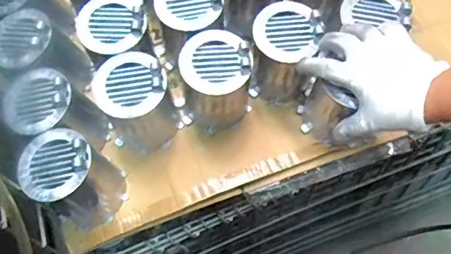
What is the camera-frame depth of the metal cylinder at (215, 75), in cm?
62.3
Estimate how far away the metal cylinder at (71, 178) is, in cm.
58.5
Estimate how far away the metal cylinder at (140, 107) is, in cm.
60.9
